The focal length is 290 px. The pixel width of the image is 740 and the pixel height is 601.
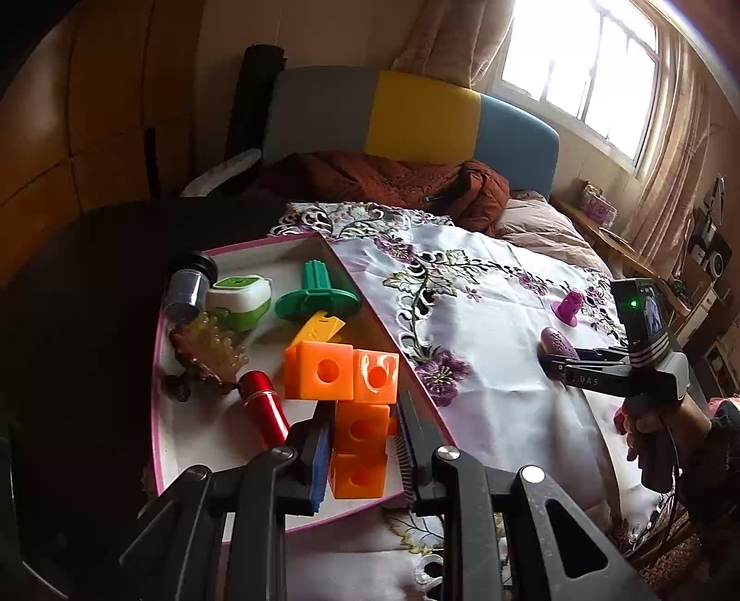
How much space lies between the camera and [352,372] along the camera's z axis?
9.7 centimetres

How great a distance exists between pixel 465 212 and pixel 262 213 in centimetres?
51.7

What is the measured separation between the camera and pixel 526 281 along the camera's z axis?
40.8 centimetres

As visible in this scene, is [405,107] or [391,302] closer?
[391,302]

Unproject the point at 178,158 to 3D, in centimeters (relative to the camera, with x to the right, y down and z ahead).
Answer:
(-84.7, -75.2, 93.1)

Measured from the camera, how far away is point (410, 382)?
0.206 m

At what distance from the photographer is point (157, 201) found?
46.1 cm

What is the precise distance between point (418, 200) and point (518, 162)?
561mm

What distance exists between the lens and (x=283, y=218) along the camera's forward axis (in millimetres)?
421

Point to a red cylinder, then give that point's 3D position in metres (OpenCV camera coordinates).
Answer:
(263, 407), at (-0.067, 0.056, 0.176)

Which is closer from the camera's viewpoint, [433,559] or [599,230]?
[433,559]

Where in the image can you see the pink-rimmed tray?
(383, 323)

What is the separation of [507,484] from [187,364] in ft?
0.603

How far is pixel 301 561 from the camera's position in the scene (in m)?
0.126

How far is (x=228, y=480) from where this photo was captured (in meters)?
0.068

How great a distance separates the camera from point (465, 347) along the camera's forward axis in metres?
0.277

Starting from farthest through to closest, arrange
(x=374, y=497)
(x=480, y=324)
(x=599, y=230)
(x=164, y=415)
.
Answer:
(x=599, y=230)
(x=480, y=324)
(x=164, y=415)
(x=374, y=497)

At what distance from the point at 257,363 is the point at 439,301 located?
0.214 meters

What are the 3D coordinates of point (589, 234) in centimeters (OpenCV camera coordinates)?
(91.4, -35.9, 84.0)
